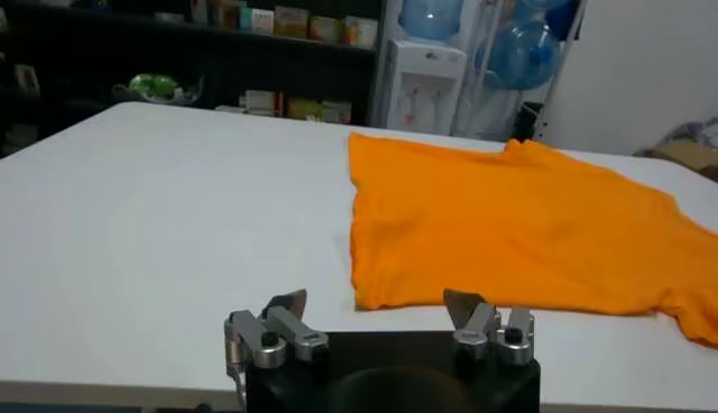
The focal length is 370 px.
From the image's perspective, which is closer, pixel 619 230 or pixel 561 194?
pixel 619 230

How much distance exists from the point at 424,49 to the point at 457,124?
0.593 m

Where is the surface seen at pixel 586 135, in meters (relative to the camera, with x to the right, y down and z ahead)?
(1.288, -0.429, 2.104)

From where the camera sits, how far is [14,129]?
1786 millimetres

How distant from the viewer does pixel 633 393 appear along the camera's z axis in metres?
0.281

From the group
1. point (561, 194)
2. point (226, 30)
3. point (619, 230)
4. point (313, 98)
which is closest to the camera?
point (619, 230)

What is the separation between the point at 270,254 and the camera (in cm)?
37.8

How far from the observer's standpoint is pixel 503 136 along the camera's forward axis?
2.073 meters

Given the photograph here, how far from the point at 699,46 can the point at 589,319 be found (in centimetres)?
236.0

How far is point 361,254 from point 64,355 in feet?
0.816

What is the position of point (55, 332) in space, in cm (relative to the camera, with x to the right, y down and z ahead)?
(-22.6, 9.0, 26.9)

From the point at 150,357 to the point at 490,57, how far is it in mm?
1701

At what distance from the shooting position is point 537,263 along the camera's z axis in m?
0.413

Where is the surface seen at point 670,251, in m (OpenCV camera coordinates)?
(0.394, 0.054, 0.467)

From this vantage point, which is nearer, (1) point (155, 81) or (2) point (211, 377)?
(2) point (211, 377)

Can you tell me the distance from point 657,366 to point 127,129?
0.757 m

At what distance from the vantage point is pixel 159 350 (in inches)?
10.49

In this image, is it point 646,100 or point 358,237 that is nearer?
point 358,237

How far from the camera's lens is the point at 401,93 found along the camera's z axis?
1575 mm

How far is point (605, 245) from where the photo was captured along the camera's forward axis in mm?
464

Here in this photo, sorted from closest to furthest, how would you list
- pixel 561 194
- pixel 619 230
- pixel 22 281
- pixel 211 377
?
pixel 211 377 → pixel 22 281 → pixel 619 230 → pixel 561 194

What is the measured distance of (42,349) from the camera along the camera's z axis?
257 millimetres

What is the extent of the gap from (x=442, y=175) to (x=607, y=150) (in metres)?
2.068
